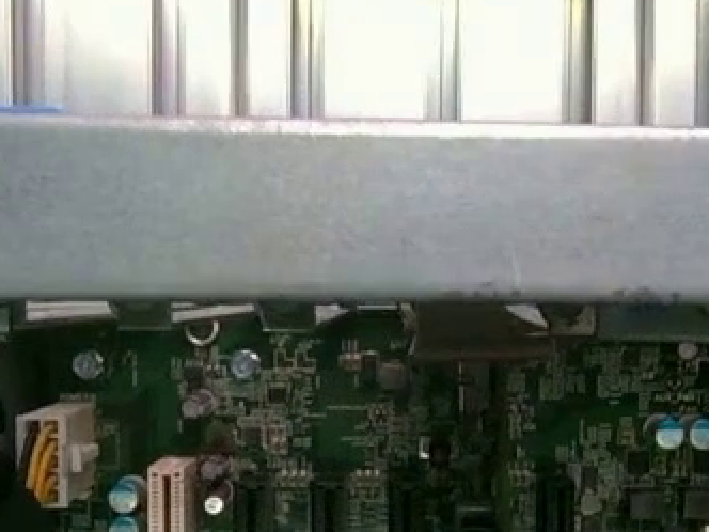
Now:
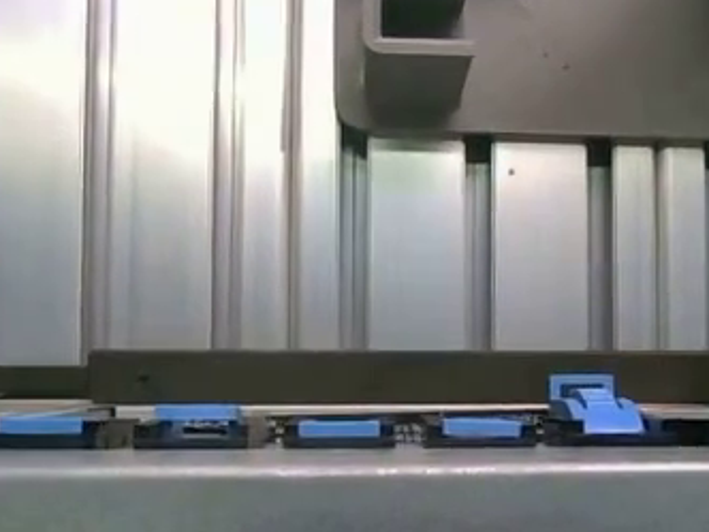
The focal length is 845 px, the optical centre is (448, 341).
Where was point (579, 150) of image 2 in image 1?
out of view
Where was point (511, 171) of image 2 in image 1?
out of view
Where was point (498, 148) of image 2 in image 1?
out of view
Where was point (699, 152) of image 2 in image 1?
out of view
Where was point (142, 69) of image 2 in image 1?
out of view
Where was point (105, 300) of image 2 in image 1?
hidden
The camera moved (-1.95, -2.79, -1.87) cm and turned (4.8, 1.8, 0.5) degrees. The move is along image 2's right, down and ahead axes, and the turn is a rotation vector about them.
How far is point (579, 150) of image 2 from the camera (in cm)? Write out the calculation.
Same point in image 1: out of view, so can't triangulate
Depth: about 27.3 cm
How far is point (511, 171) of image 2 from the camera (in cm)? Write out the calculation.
Same point in image 1: out of view, so can't triangulate
Depth: about 27.1 cm
